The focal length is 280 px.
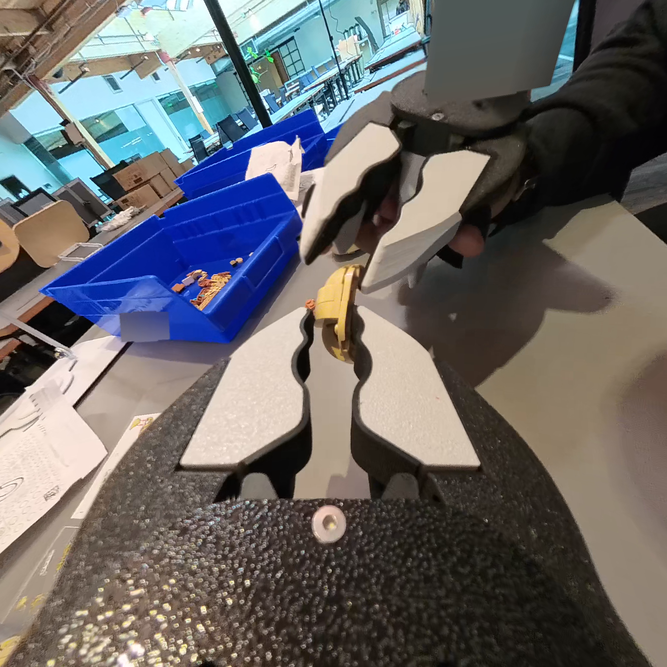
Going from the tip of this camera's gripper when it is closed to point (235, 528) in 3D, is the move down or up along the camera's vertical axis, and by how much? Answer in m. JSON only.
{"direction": "down", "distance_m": 0.045}

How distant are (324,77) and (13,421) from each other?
6.231m

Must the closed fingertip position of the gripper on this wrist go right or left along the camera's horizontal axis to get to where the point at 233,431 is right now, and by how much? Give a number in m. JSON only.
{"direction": "left", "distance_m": 0.024}

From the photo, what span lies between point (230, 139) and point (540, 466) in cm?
518.2

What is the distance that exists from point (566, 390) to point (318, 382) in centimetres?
15.7

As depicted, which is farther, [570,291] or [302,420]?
[570,291]

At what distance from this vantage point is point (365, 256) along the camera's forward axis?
0.328 metres

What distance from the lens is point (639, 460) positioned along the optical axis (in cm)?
12.3

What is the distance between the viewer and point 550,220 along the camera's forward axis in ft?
0.823

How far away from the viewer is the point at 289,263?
0.389 metres

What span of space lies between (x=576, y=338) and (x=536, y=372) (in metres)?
0.034

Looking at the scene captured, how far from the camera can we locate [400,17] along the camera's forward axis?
15.047 ft

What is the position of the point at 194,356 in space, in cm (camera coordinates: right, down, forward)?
(-15.8, 2.6, 31.9)

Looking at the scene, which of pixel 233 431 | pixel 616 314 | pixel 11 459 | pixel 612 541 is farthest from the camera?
pixel 11 459

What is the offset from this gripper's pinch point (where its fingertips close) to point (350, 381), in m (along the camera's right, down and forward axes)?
(0.014, 0.048, 0.070)

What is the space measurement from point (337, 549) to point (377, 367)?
0.052 m

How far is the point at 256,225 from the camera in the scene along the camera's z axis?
1.353 ft

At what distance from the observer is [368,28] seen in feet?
14.837

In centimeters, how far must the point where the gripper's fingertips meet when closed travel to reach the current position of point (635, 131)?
30.5

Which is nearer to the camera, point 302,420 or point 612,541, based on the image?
point 302,420

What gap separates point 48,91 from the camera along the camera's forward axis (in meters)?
4.911

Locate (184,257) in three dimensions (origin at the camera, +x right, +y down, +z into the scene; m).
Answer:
(-0.282, -0.143, 0.528)

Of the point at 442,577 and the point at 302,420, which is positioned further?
the point at 302,420

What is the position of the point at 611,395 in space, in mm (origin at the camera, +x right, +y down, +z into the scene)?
(143, 32, 144)

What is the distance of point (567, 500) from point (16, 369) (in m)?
2.457

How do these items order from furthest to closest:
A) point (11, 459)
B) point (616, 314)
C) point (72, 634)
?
point (11, 459) → point (616, 314) → point (72, 634)

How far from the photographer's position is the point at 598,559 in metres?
0.109
